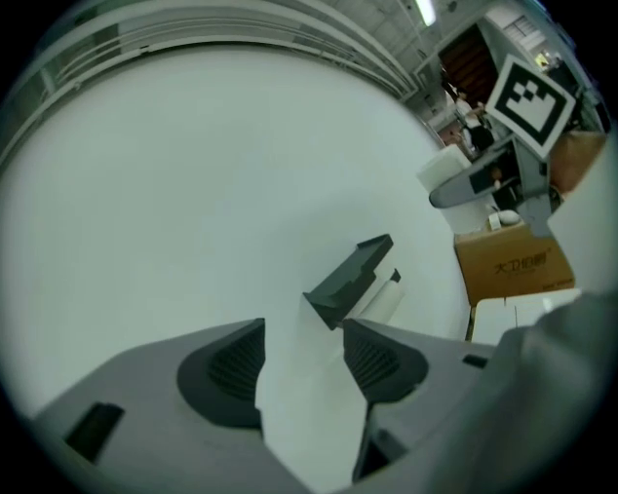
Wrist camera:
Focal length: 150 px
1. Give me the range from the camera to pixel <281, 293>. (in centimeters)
22.5 centimeters or so.
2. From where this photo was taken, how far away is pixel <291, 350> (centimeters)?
Its depth is about 20.9 centimeters.
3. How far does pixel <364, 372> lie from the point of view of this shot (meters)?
The depth is 0.068 meters.
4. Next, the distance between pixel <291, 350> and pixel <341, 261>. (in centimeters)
That's roughly 18.3 centimeters.
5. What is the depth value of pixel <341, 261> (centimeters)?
Approximately 28.5 centimeters.
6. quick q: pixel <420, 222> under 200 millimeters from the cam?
No.
